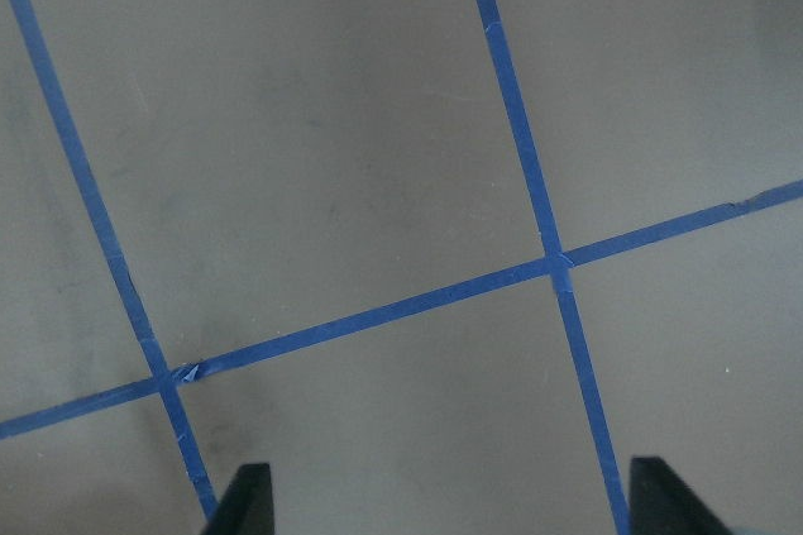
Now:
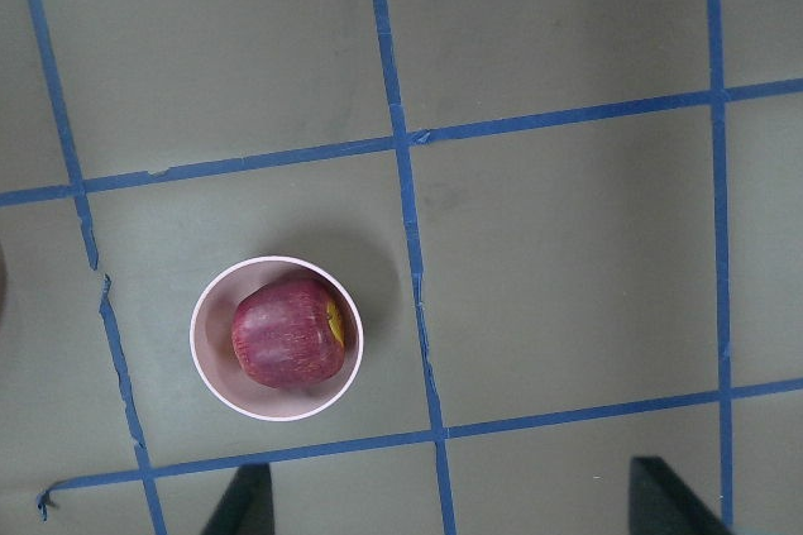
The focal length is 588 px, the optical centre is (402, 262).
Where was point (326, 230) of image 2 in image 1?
[94, 503]
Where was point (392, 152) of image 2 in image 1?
[156, 396]
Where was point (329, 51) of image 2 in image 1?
[49, 289]
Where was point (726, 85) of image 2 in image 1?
[565, 248]
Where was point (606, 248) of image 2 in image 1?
[455, 467]
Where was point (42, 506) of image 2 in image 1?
out of view
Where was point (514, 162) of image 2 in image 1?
[314, 384]
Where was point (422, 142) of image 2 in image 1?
[191, 378]
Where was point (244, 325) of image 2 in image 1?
out of view
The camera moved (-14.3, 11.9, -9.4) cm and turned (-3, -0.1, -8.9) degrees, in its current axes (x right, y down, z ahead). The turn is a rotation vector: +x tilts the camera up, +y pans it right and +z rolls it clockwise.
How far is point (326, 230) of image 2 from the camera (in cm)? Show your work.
Match in image 1: (94, 503)
Lens distortion: small
With the camera's turn undone = (94, 503) rotated by (3, 0.1, 8.9) degrees = (70, 419)
Shift in x = 70 − 326 = -256 px
Pixels from centre = 70 − 402 = -332 px
Depth = (focal length × move right − pixels from centre × move ahead) / shift = (588 × (-14.3) − (-332) × (-9.4)) / (-256) = (-8408.4 − 3120.8) / (-256) = -11529.2 / (-256) = 45.0 cm
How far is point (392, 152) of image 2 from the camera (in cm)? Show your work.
Match in image 1: (156, 396)
Lens distortion: small
With the camera's turn undone = (156, 396) rotated by (3, 0.1, 8.9) degrees = (144, 325)
Shift in x = 144 − 392 = -248 px
Pixels from centre = 144 − 402 = -258 px
Depth = (focal length × move right − pixels from centre × move ahead) / shift = (588 × (-14.3) − (-258) × (-9.4)) / (-248) = (-8408.4 − 2425.2) / (-248) = -10833.6 / (-248) = 43.7 cm
